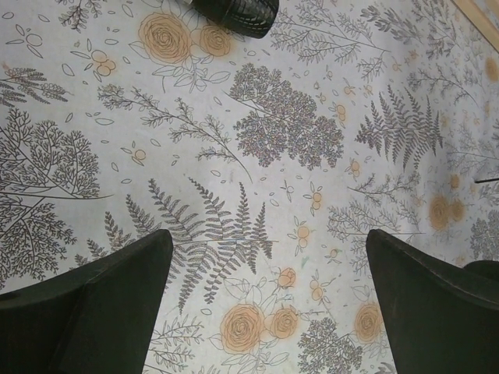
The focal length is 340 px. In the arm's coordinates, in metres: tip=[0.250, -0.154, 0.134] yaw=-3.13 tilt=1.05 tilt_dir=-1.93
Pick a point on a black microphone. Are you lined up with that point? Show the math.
Black microphone: pixel (245, 15)
Spot straight below the gripper: (185, 225)
Offset right in the image: about 0.032 m
Offset up in the image: about 0.160 m
Image right, in the arm's axes = (cos(yaw), sin(yaw)) = (cos(-3.13), sin(-3.13)) = (-1.000, -0.012)
Image up, in the arm's axes = (-sin(yaw), cos(yaw)) = (0.012, -1.000)
Move = offset right * image right + offset up * image up = 0.032 * (-1.000, -0.012) + 0.160 * (0.012, -1.000) = (-0.030, -0.160) m
New position = tip + move = (0.250, -0.154) + (-0.030, -0.160) = (0.220, -0.314) m
Length of the move = sqrt((-0.030)^2 + (-0.160)^2) = 0.163 m
Lined up (within 0.02 m)? 0.163 >= 0.02, so no
